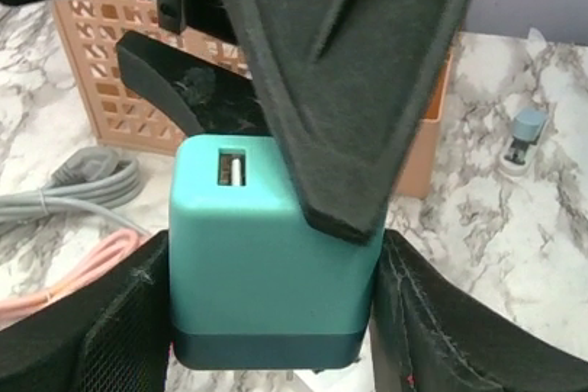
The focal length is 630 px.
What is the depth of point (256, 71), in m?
0.121
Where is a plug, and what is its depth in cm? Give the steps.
Pixel: (266, 231)
Edges: (170, 252), (378, 252)
Size in pixels = 378 - 170 = 208 px
True size ≈ 3.9 cm
Depth = focal length * true size / size in pixels = 630 * 3.9 / 208 = 11.8 cm
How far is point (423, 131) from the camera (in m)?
0.498
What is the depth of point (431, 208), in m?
0.542
